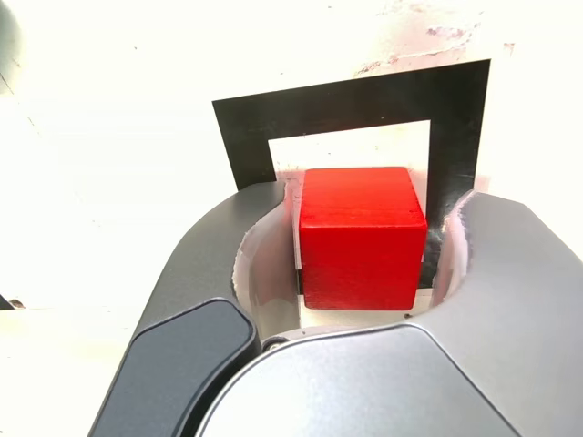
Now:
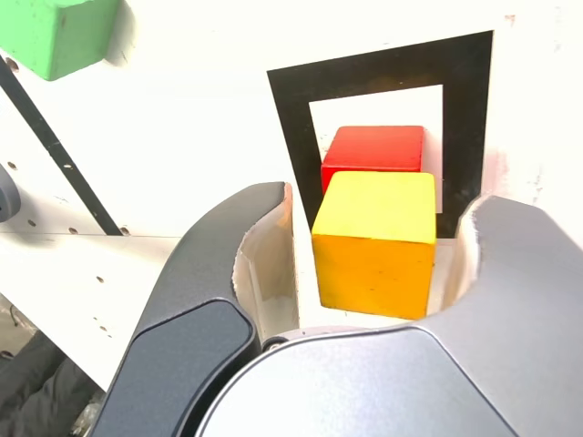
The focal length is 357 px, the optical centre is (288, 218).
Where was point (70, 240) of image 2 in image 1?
out of view
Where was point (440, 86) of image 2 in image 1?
[428, 122]
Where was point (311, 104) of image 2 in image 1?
[270, 142]
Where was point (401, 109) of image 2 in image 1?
[381, 148]
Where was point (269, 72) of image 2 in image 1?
[215, 102]
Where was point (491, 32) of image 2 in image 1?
[488, 61]
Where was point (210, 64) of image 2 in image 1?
[134, 91]
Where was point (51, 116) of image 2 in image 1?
out of view
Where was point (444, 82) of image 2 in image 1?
[432, 117]
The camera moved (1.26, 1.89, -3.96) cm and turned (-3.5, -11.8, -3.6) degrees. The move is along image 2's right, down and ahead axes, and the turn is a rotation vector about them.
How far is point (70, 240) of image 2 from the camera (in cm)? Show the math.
Same point in image 1: out of view, so can't triangulate
Depth by eye ~ 33.4 cm
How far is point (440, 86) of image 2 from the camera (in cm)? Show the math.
Same point in image 1: (428, 122)
Lens distortion: small
Without the rotation = (428, 122) rotated by (3.5, 11.8, 3.6) degrees = (533, 98)
Shift in x = 533 - 440 = 93 px
Pixels from centre = 533 - 288 = 245 px
Depth = (focal length * move right - pixels from centre * move ahead) / shift = (357 * 1.26 - 245 * (-3.96)) / 93 = (449.82 - (-970.2)) / 93 = 1420.02 / 93 = 15.3 cm
